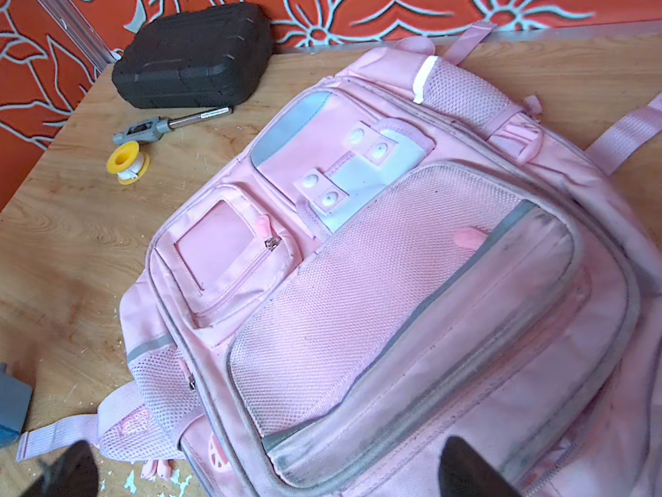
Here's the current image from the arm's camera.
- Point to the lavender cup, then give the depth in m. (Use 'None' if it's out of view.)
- None
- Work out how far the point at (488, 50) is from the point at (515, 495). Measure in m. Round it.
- 0.47 m
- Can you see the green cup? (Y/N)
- N
